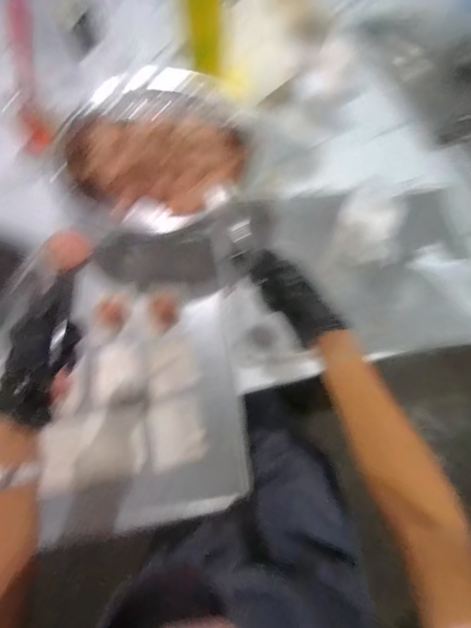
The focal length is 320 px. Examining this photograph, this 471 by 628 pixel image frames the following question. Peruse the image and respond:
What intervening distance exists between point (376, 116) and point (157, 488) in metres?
0.844

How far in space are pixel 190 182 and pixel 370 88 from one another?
1.625 feet

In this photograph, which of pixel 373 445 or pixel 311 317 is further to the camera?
pixel 311 317

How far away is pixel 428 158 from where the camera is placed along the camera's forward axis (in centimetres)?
66.5

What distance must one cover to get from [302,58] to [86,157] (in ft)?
1.714

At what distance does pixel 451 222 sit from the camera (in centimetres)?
61.9

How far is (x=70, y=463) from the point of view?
46.1 centimetres

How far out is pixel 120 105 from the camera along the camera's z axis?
0.590 m

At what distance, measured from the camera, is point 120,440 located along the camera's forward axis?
1.549 ft

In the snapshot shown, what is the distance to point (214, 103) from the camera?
0.590 meters

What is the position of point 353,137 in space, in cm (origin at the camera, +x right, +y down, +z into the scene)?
(26.2, -39.1, 71.2)

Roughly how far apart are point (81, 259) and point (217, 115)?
1.299 feet

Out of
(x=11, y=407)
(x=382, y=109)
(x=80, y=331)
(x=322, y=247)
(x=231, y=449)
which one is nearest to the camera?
(x=11, y=407)

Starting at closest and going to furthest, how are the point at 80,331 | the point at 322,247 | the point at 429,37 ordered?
1. the point at 80,331
2. the point at 322,247
3. the point at 429,37

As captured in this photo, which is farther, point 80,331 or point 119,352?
point 119,352

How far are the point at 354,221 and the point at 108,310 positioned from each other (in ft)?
1.404

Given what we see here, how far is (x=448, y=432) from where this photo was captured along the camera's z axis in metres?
1.031

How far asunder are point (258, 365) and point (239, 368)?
0.030 m

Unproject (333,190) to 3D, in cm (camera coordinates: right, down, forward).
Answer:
(20.1, -25.2, 65.7)

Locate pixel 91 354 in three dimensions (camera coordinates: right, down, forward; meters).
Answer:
(-0.225, 0.063, 0.513)

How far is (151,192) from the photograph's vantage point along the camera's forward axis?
2.024 ft

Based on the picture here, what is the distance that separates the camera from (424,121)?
2.301 ft

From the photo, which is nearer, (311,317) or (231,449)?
(311,317)
